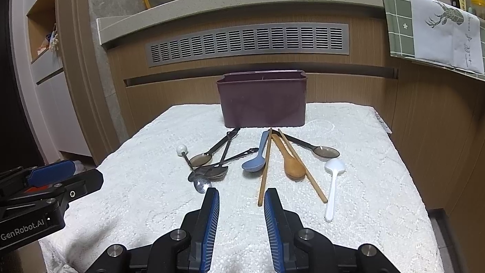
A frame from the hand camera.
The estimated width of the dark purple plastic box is 0.178 metres.
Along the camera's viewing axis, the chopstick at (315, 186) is 0.279 metres out.
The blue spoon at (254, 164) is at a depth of 0.323 metres.
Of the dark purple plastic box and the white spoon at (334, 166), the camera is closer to the white spoon.
